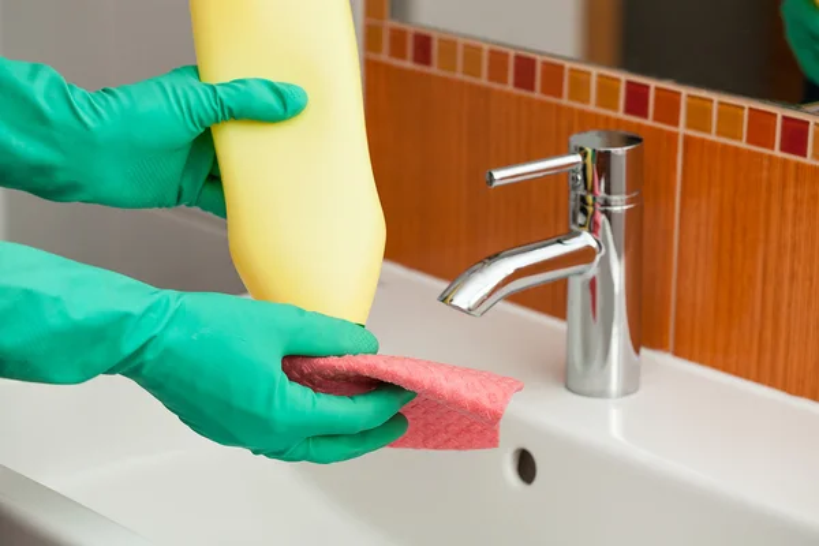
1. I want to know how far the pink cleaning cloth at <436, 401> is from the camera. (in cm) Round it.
118 cm.
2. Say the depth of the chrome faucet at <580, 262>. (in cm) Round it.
133 cm.
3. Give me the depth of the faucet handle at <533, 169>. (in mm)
1297 mm.
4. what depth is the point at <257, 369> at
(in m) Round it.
1.14 m.
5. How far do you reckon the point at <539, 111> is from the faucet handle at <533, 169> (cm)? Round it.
15 cm.
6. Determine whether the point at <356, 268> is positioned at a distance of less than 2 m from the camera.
Yes.
